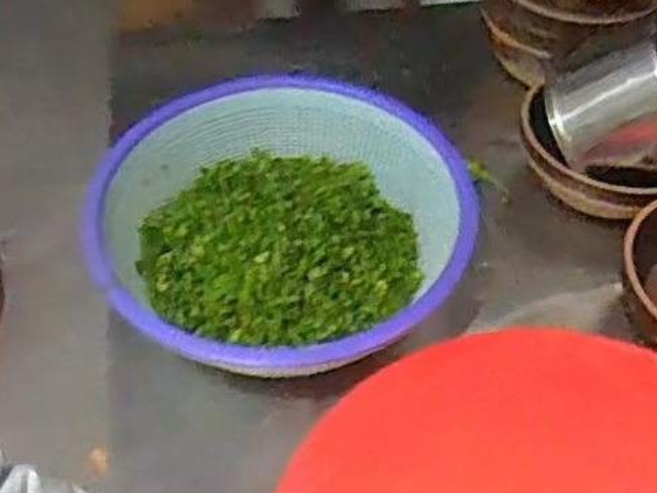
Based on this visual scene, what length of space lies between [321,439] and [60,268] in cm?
134.0

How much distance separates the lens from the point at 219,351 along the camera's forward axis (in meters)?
0.56

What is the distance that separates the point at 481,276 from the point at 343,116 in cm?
20.3

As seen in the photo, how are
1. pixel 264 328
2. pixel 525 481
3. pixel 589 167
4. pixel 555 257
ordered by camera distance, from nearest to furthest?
pixel 525 481
pixel 264 328
pixel 589 167
pixel 555 257

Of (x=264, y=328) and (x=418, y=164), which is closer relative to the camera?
(x=264, y=328)

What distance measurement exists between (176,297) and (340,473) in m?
0.20

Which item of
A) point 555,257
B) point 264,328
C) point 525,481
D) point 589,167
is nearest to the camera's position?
point 525,481

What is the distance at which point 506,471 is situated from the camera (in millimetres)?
539

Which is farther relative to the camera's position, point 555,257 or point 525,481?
point 555,257

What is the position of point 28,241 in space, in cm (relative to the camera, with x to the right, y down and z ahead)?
(-65.6, -1.2, 178.3)

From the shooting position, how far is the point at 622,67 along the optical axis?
2.196ft

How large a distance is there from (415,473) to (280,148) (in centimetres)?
34.0

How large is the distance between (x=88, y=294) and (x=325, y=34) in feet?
2.91

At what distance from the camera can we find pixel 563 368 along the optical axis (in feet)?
1.92

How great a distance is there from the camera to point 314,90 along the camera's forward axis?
0.74 meters

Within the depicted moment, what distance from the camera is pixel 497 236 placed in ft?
2.56

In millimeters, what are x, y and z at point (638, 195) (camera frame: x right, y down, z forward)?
(270, -44, 692)

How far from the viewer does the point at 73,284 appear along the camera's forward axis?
1.76 meters

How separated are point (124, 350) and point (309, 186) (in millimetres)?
204

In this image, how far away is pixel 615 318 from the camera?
67.8 centimetres

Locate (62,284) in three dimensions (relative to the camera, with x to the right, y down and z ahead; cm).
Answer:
(-57.5, 8.2, 176.2)

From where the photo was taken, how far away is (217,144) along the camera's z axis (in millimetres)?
733
